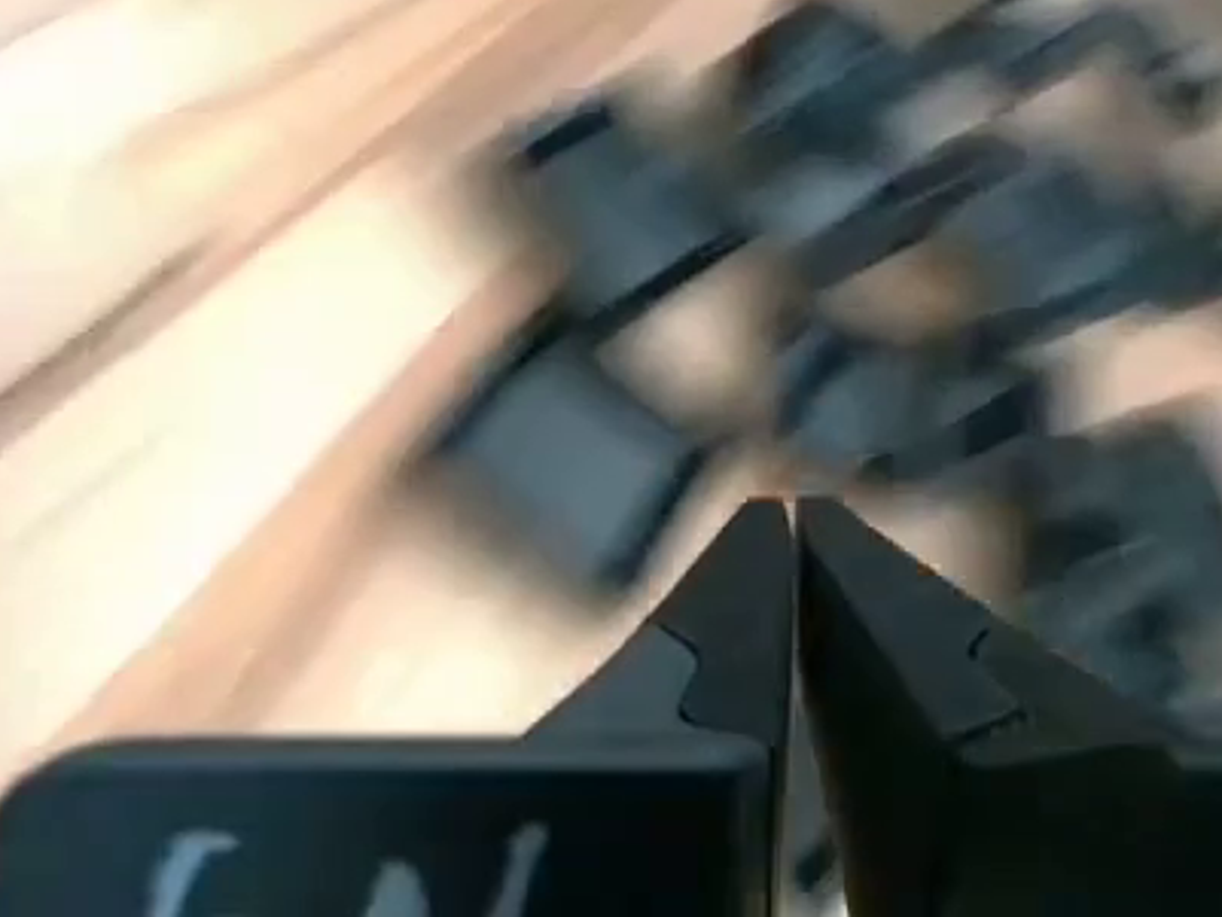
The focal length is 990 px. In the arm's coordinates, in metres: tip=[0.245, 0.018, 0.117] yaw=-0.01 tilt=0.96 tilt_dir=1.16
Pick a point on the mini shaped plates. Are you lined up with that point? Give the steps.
Mini shaped plates: pixel (592, 461)
Going straight down, the gripper lands at: (456, 726)
Offset right in the picture ≈ 0.026 m
Offset up in the picture ≈ 0.066 m
Picture right, in the arm's axes = (cos(yaw), sin(yaw)) = (cos(-0.01), sin(-0.01)) = (1.000, -0.010)
Picture up, in the arm's axes = (-sin(yaw), cos(yaw)) = (0.010, 1.000)
Move = offset right * picture right + offset up * picture up = 0.026 * (1.000, -0.010) + 0.066 * (0.010, 1.000) = (0.027, 0.066) m
Target = tip + move = (0.245, 0.018) + (0.027, 0.066) = (0.272, 0.084) m
Length of the move = sqrt(0.027^2 + 0.066^2) = 0.071 m
Lined up (within 0.02 m)? 0.071 >= 0.02, so no
